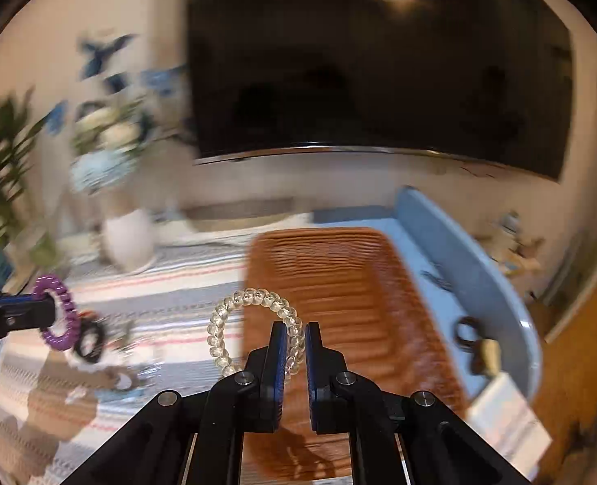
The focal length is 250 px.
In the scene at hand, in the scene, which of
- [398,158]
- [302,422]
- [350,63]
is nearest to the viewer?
[302,422]

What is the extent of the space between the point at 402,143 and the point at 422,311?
258 mm

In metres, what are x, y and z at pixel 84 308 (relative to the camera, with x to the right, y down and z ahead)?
(-0.376, 0.106, 0.310)

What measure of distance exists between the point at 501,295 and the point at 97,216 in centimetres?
74.4

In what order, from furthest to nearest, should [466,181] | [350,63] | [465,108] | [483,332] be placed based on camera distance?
[466,181]
[465,108]
[350,63]
[483,332]

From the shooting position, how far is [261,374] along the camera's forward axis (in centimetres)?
7.7

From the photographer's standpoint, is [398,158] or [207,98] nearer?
[207,98]

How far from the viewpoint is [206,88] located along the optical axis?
0.876 feet

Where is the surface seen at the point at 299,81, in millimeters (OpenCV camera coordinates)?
(1, -212, 281)

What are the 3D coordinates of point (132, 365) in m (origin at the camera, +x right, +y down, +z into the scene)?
(-0.215, 0.153, 0.241)

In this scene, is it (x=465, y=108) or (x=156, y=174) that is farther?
(x=156, y=174)

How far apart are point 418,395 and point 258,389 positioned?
5.1cm

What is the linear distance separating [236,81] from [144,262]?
1.058ft

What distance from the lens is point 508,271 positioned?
21.65 inches

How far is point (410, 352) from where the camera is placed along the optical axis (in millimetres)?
231

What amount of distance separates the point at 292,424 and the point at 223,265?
10.63 inches

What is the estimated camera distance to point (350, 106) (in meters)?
0.310

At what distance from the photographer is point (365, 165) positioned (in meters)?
0.477

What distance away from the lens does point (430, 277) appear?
14.01 inches

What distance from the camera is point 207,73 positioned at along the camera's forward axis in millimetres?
255

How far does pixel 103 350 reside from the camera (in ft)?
0.827

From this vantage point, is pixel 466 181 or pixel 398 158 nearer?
pixel 398 158

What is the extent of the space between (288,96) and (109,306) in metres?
0.418
